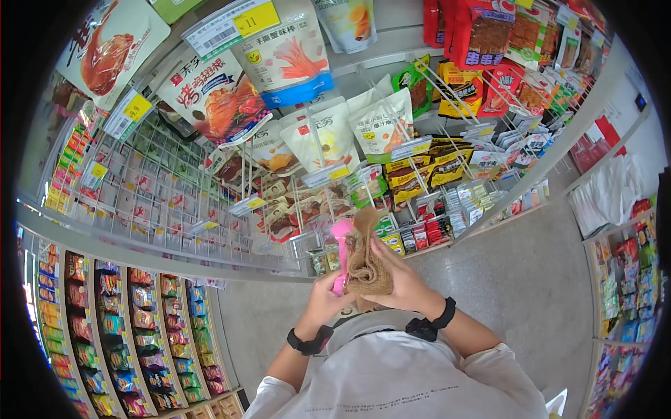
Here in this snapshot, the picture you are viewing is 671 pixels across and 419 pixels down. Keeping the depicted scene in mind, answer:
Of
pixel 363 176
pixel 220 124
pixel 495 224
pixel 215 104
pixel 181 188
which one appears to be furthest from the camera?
pixel 495 224

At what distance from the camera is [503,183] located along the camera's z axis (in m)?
1.23

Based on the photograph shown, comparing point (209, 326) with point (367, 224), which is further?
point (209, 326)

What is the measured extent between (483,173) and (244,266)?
41.03 inches

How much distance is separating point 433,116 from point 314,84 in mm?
582

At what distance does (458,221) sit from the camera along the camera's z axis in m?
1.21

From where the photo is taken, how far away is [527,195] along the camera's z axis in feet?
3.82

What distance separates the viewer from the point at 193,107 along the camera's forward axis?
0.30 m

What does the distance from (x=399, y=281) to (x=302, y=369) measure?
10.68 inches

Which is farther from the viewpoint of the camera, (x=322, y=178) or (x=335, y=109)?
(x=335, y=109)

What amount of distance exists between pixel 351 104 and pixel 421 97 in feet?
1.01

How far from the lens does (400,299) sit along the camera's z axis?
1.139 feet

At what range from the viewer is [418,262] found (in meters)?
1.45

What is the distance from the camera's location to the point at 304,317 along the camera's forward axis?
383mm

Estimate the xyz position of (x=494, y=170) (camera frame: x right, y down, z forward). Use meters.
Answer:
(0.663, -0.229, 0.786)

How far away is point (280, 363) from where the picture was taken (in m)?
0.35

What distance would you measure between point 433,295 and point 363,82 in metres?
0.57

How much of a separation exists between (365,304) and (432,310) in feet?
0.41

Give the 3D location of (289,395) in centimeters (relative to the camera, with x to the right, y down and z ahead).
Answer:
(-10.7, 32.3, 29.3)

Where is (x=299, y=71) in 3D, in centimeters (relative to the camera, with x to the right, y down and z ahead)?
(-9.2, -29.6, 34.2)

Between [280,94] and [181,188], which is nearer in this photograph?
[280,94]

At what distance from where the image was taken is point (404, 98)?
1.499ft

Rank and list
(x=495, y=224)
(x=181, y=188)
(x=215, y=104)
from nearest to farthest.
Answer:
(x=215, y=104) < (x=181, y=188) < (x=495, y=224)
